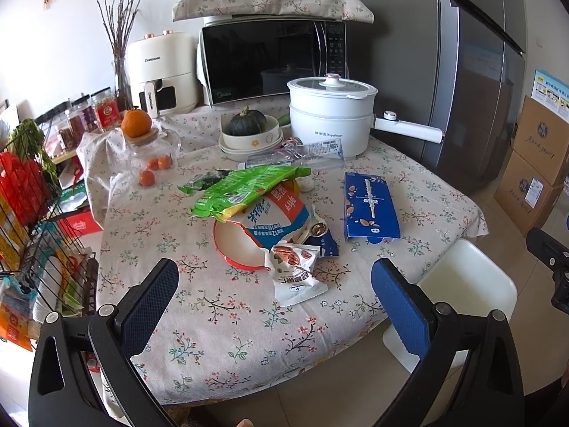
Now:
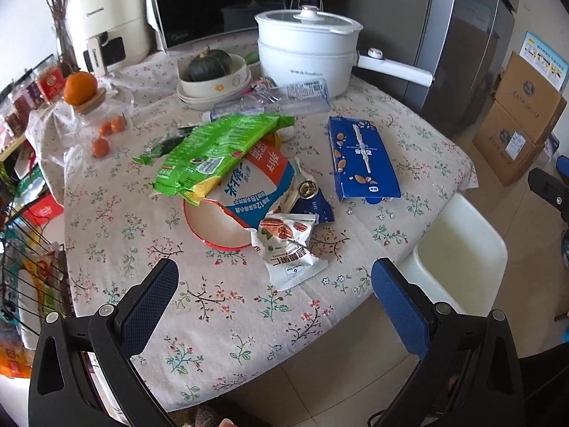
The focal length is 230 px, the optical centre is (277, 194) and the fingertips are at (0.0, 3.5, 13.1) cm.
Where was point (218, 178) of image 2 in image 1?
[243, 205]
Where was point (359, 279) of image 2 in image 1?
[355, 305]
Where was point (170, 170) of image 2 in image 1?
[207, 199]
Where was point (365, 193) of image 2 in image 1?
[367, 234]
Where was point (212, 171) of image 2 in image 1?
[240, 201]
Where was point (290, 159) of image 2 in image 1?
[307, 205]
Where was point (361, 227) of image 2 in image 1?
[362, 262]
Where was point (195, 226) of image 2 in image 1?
[220, 247]
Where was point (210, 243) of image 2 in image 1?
[230, 259]
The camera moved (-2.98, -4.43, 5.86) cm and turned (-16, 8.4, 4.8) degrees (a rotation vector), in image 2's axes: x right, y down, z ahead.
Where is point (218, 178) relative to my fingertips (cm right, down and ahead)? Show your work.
In image 1: (243, 205)
Lens distortion: small
Without the rotation = (243, 205) rotated by (16, -8.4, -4.8) degrees = (204, 144)
Parallax in y = 144 − 178 = -34 px
Pixels from centre = 144 − 194 = -50 px
Depth = (focal length × move down − pixels from centre × move ahead) ÷ parallax = (230 × (-4.43) − (-50) × 5.86) ÷ (-34) = (-1018.9 − (-293)) ÷ (-34) = -725.9 ÷ (-34) = 21.3 cm
Right of the camera ≈ -5.7 cm
Down from the camera ≈ -1.5 cm
From the fingertips = (right, down, depth) − fingertips = (-5.7, -1.5, 21.3) − (0.0, 3.5, 13.1) = (-5.7, -5.0, 8.2) cm
Between the fingers? no
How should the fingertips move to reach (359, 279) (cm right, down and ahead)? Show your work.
In image 1: (355, 305)
Lens distortion: too large to triangulate
Depth ≈ 25.3 cm
Right of the camera ≈ 10.0 cm
Down from the camera ≈ 10.4 cm
From the fingertips = (right, down, depth) − fingertips = (10.0, 10.4, 25.3) − (0.0, 3.5, 13.1) = (10.0, 6.9, 12.2) cm
Between the fingers? no
